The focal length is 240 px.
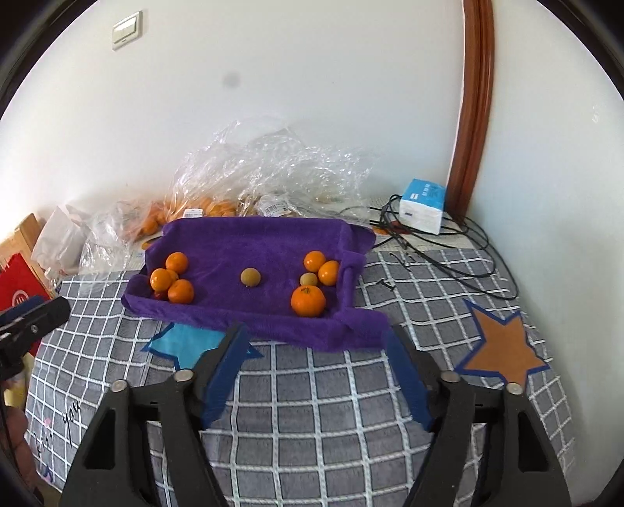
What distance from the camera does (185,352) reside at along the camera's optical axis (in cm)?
25.9

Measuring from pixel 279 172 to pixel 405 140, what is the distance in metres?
0.301

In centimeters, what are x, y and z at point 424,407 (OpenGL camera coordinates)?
(3.6, -4.6, -6.3)

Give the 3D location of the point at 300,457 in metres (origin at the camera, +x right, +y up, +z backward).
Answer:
(-0.015, -0.182, -0.175)

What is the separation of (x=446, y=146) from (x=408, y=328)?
0.479m

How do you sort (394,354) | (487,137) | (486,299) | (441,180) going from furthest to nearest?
1. (441,180)
2. (487,137)
3. (486,299)
4. (394,354)

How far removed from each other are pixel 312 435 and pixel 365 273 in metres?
0.237

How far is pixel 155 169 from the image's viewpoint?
0.455 m

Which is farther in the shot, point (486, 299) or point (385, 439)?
point (486, 299)

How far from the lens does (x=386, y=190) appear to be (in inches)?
21.86

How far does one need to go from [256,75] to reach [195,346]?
1.626ft

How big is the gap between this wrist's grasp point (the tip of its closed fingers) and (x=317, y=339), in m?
0.139

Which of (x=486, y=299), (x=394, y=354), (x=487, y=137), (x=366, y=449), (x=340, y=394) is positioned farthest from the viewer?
(x=487, y=137)

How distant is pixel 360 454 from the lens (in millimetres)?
175

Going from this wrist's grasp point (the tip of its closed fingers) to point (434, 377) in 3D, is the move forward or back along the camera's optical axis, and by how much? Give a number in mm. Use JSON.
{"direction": "back", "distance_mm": 58}

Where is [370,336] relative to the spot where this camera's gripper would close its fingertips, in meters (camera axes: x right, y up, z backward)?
(0.060, -0.044, -0.130)

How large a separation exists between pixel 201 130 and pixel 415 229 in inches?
19.81

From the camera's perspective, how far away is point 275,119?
0.429 m

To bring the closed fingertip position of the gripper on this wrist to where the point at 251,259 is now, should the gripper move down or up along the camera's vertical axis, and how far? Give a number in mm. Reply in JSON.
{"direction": "up", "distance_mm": 46}

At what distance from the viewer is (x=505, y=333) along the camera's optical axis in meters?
0.260

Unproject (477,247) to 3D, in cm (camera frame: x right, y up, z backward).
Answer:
(34.0, 3.8, -42.3)

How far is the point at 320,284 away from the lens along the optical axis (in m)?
0.338

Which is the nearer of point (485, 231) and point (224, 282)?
point (224, 282)

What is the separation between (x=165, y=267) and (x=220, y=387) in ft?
1.192

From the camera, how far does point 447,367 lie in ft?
0.772

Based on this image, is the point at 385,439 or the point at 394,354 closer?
the point at 394,354

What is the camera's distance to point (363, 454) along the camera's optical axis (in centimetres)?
17.5
